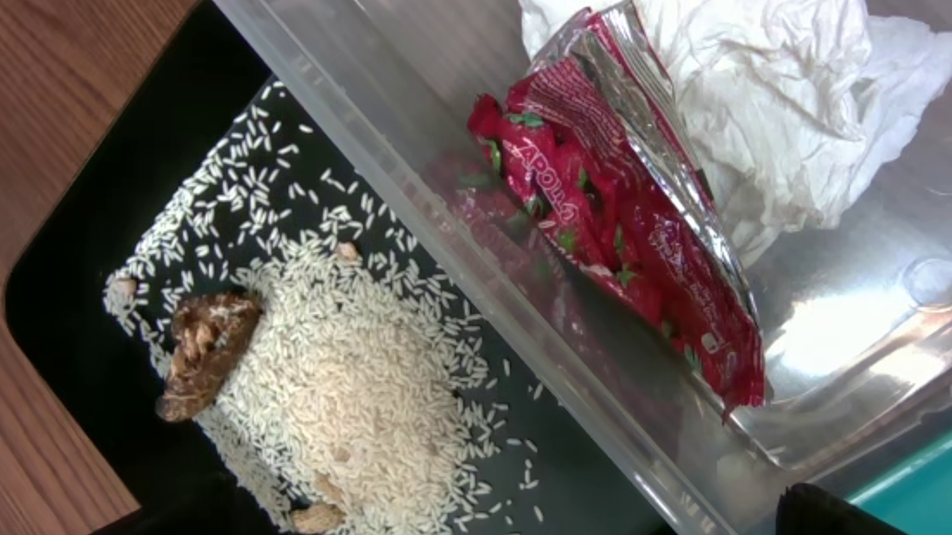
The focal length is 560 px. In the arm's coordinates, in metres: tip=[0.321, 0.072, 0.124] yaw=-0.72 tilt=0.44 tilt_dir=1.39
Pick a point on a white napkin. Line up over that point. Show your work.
White napkin: pixel (807, 76)
Spot straight below the gripper: (586, 371)
Error right in the image ≈ 0.065 m
Error up in the image ≈ 0.096 m
Image right, in the arm's axes = (cos(yaw), sin(yaw)) = (cos(-0.72), sin(-0.72)) = (0.752, -0.659)
Image up, in the arm's axes = (-sin(yaw), cos(yaw)) = (0.659, 0.752)
Move = error right × image right + error up × image up = 0.065 × (0.752, -0.659) + 0.096 × (0.659, 0.752) = (0.112, 0.029) m
Target = tip + move = (0.321, 0.072) + (0.112, 0.029) = (0.433, 0.101) m
Distance to move = √(0.112² + 0.029²) = 0.116 m
Lined up already (within 0.02 m)? 0.116 ≥ 0.02, so no
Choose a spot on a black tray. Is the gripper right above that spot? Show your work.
Black tray: pixel (208, 75)
Spot straight below the gripper: (586, 371)
Error right in the image ≈ -0.150 m
Error up in the image ≈ 0.117 m
Image right, in the arm's axes = (cos(yaw), sin(yaw)) = (cos(-0.72), sin(-0.72)) = (0.752, -0.659)
Image up, in the arm's axes = (-sin(yaw), cos(yaw)) = (0.659, 0.752)
Move = error right × image right + error up × image up = -0.150 × (0.752, -0.659) + 0.117 × (0.659, 0.752) = (-0.036, 0.187) m
Target = tip + move = (0.321, 0.072) + (-0.036, 0.187) = (0.285, 0.259) m
Distance to move = √((-0.036)² + 0.187²) = 0.190 m
Lined up (within 0.02 m)? 0.190 ≥ 0.02, so no
